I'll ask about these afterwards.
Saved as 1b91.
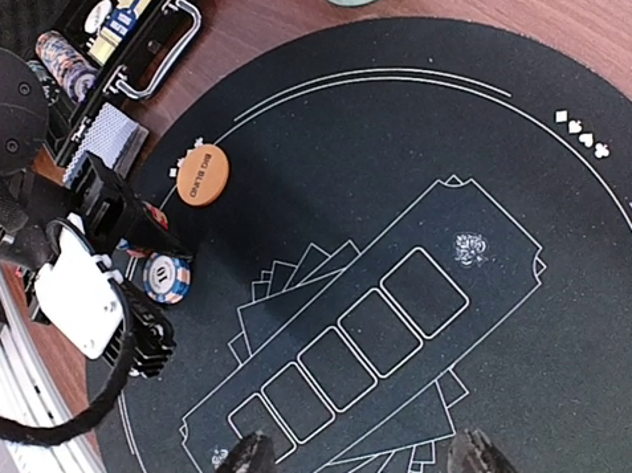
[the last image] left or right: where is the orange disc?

left

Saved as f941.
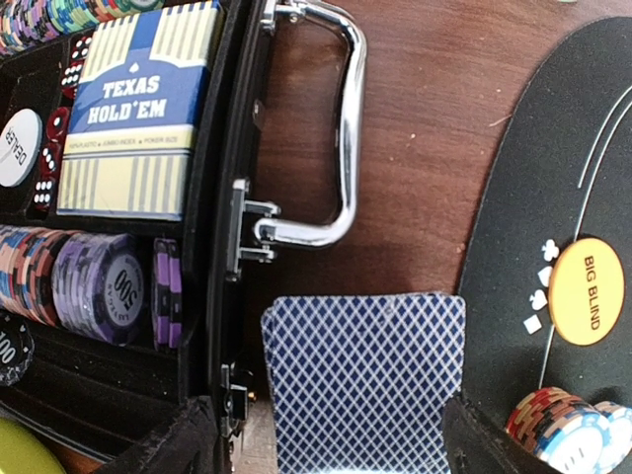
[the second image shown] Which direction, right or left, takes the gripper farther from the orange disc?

left

